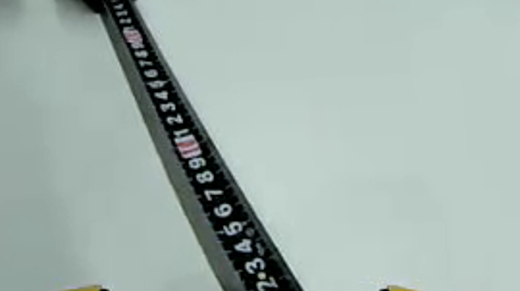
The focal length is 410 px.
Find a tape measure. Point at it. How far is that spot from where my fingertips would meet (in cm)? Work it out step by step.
Where the fingertips would meet: at (257, 274), depth ≈ 12.5 cm
Tape measure: at (259, 282), depth ≈ 15.5 cm
Forward = object depth - fingertip depth = 15.5 - 12.5 = 3.0 cm
Right of the fingertips ≈ 0.2 cm
Down from the fingertips ≈ 1.8 cm
Distance = √(forward² + right² + down²) = √(3.0² + 0.2² + 1.8²) = 3.5 cm
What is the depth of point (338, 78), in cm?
23.7
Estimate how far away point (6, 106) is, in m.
0.224
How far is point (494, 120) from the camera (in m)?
0.216
